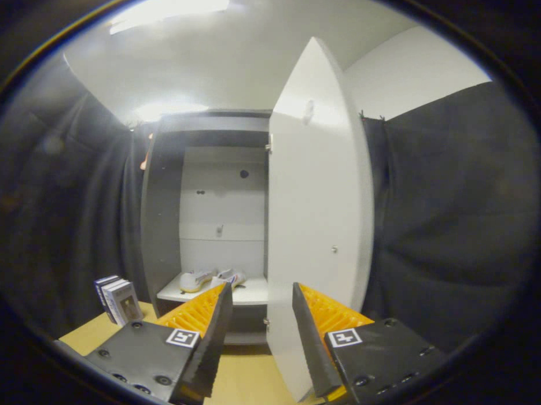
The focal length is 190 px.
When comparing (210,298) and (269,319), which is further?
(269,319)

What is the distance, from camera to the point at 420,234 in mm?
662

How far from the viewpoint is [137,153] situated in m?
0.960

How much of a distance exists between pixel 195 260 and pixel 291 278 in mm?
538

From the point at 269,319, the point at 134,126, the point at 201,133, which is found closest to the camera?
the point at 269,319

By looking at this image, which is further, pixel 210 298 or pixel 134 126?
pixel 134 126

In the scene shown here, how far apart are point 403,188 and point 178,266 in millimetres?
1127

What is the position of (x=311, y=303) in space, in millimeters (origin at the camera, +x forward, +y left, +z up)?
(107, -28, -76)

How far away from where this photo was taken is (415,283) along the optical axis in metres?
0.617

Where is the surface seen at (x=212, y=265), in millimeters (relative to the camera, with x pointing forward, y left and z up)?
(713, 238, -295)

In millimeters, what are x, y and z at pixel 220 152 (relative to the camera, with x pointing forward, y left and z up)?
(795, 219, 257)

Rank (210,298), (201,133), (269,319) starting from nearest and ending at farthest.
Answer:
(210,298) → (269,319) → (201,133)

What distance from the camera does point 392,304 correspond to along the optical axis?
71.1cm

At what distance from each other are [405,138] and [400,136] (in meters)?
0.046

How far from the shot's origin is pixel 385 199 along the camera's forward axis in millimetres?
903

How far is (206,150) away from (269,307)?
0.741 meters

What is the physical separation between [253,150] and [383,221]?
796mm

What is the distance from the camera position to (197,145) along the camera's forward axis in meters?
0.732

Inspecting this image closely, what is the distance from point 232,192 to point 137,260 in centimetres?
77.8

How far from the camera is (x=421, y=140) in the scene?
67.2 centimetres

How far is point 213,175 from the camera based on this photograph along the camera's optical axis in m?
0.773

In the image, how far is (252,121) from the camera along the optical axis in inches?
20.47
